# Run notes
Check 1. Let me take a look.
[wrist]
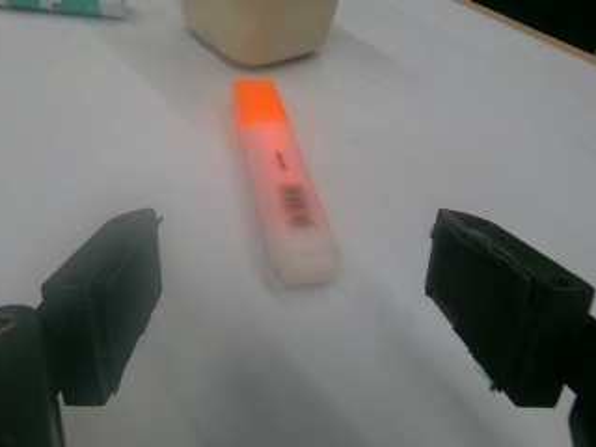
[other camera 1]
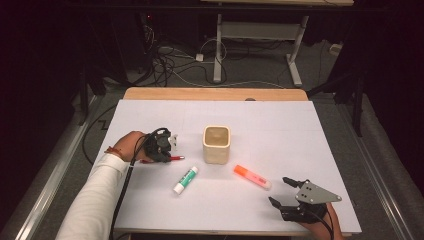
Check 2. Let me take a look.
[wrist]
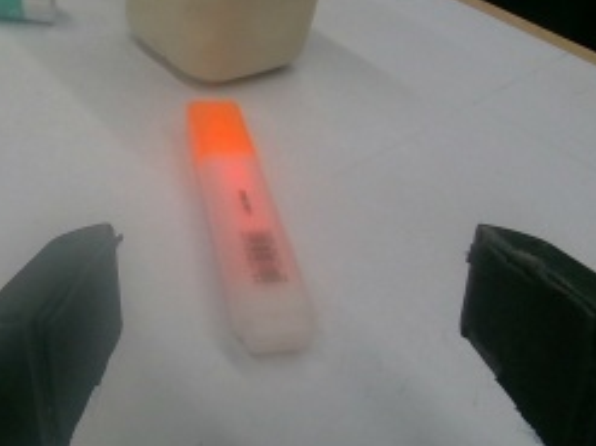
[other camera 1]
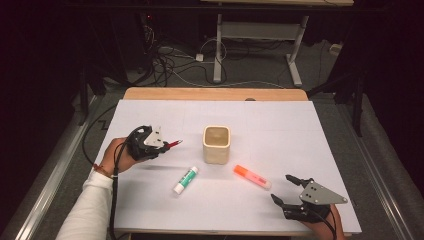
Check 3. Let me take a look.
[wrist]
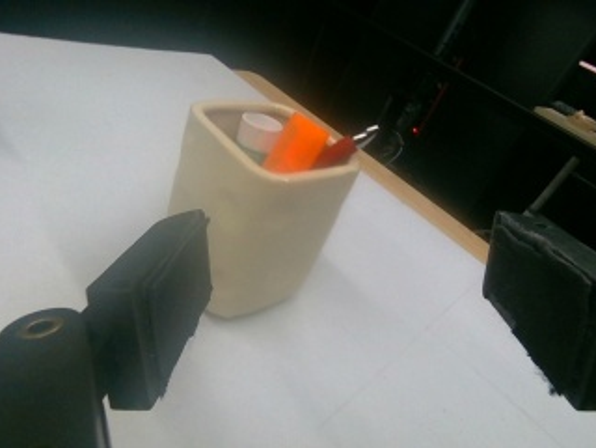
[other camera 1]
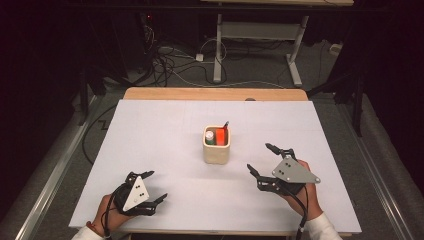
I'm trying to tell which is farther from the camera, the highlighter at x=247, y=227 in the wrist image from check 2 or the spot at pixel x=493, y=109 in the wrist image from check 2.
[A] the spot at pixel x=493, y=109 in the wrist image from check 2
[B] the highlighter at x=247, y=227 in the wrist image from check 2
A
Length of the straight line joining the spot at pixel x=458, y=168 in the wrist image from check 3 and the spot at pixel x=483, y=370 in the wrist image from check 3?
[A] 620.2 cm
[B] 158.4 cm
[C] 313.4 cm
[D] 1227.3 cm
B
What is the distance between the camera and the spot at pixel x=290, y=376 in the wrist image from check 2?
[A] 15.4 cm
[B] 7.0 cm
A
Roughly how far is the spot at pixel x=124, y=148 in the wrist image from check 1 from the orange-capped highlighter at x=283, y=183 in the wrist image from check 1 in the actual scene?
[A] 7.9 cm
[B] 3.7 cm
A
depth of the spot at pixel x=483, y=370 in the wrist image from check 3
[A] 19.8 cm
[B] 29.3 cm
B
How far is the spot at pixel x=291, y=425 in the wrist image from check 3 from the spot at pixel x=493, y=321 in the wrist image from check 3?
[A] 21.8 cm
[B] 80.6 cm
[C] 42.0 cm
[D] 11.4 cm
A
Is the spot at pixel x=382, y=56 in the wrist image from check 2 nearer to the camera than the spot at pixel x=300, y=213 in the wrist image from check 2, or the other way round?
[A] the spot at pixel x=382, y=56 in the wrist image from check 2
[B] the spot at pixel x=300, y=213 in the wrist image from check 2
B
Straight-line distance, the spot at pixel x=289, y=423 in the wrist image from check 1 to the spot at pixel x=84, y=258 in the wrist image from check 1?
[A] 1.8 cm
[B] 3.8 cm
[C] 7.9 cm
C
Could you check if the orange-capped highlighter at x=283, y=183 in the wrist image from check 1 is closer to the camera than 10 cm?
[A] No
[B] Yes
A
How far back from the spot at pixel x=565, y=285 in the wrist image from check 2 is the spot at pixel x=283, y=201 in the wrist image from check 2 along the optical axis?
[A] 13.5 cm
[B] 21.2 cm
A
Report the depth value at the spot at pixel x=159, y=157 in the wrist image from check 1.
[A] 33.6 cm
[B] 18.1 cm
B
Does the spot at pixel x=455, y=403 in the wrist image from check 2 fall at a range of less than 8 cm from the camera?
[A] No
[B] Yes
A
